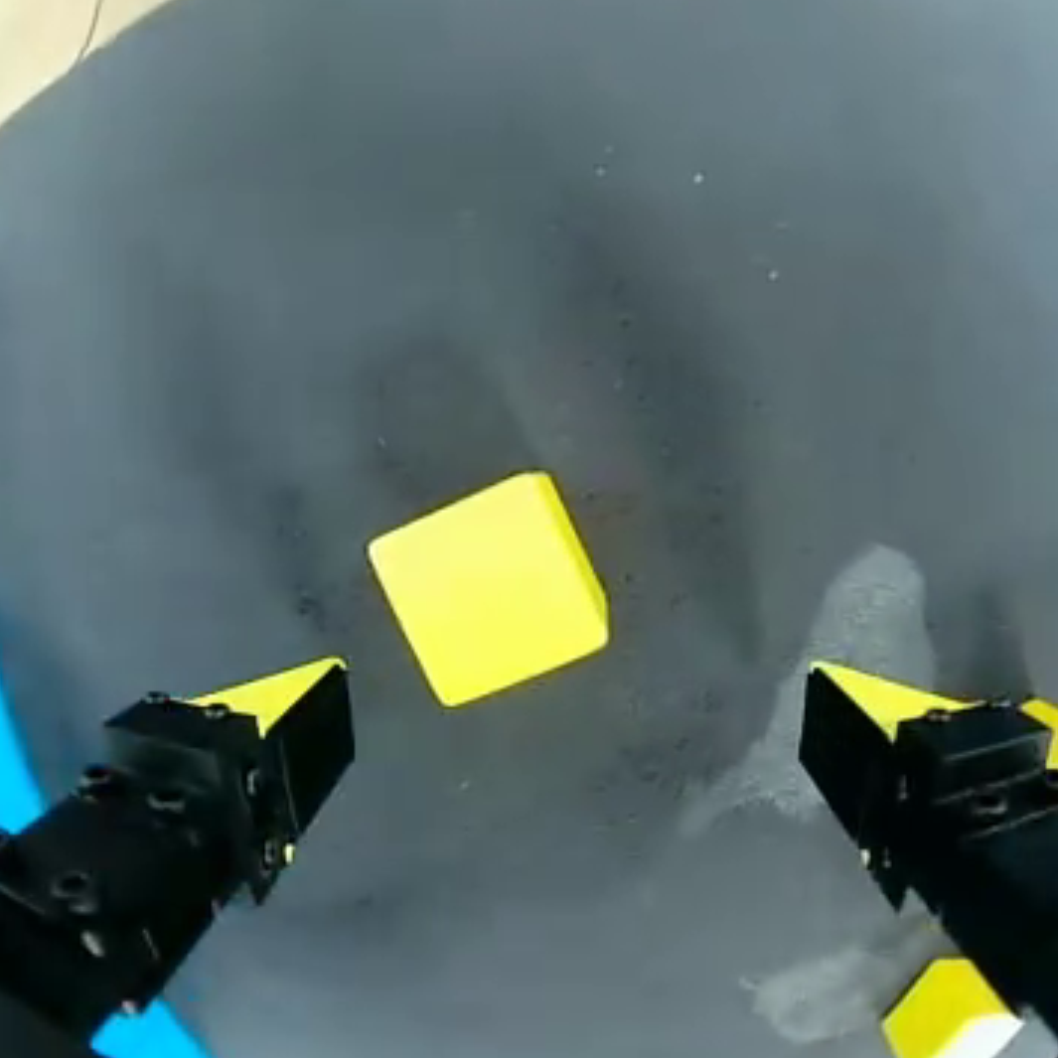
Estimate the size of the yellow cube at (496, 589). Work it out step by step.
Actual size ~ 3.2 cm
Endpoints: (406, 631), (582, 550)
Size in pixels = sqrt((582 - 406)**2 + (631 - 550)**2) = 194 px
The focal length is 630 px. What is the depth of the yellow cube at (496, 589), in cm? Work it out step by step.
Depth = focal length * actual size / size in pixels = 630 * 3.2 / 194 = 10.4 cm
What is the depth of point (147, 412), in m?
0.130
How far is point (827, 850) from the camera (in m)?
0.118
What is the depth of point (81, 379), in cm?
13.1
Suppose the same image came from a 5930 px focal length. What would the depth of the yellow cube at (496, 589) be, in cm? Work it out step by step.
Depth = focal length * actual size / size in pixels = 5930 * 3.2 / 194 = 97.8 cm
